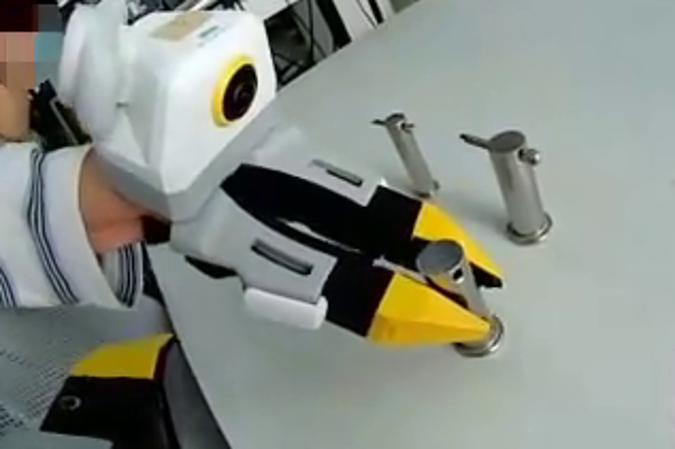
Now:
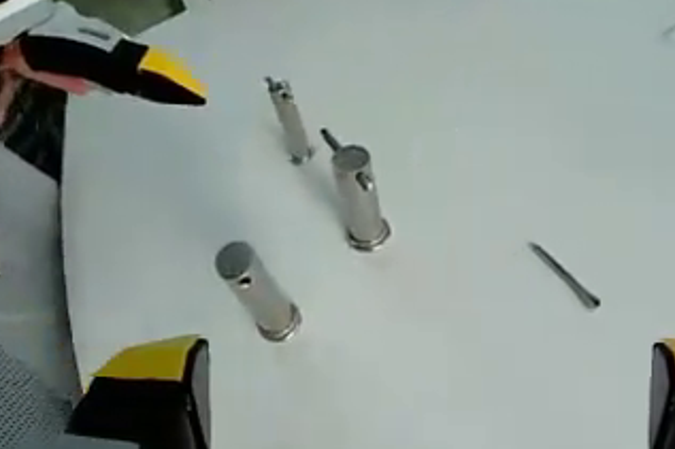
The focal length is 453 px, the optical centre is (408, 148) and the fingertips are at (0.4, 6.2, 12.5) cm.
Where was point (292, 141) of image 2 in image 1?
[416, 179]
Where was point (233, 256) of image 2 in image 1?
[439, 251]
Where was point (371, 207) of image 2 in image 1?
[534, 188]
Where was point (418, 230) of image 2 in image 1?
[574, 209]
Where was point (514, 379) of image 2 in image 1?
out of view
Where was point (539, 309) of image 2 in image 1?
out of view
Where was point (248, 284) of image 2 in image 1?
[461, 278]
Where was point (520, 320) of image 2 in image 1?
out of view
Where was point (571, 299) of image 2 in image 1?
out of view
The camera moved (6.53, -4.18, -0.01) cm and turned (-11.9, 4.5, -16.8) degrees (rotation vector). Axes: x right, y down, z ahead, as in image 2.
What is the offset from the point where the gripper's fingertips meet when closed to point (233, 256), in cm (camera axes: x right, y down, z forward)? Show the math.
Same point in image 1: (439, 251)
Lens distortion: too large to triangulate
Estimated depth ≈ 17.9 cm
Right of the camera ≈ -7.5 cm
Down from the camera ≈ 4.6 cm
From the fingertips = (right, down, depth) − fingertips = (-7.5, 4.6, 17.9) − (0.4, 6.2, 12.5) = (-7.9, -1.6, 5.4) cm
Is that point where the fingertips would close? no
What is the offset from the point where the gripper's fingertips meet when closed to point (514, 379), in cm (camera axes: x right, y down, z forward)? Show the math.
Same point in image 1: out of view, so can't triangulate
Estimated depth ≈ 19.3 cm
Right of the camera ≈ 5.1 cm
Down from the camera ≈ 11.1 cm
From the fingertips = (right, down, depth) − fingertips = (5.1, 11.1, 19.3) − (0.4, 6.2, 12.5) = (4.7, 4.9, 6.8) cm
Is that point where the fingertips would close? no
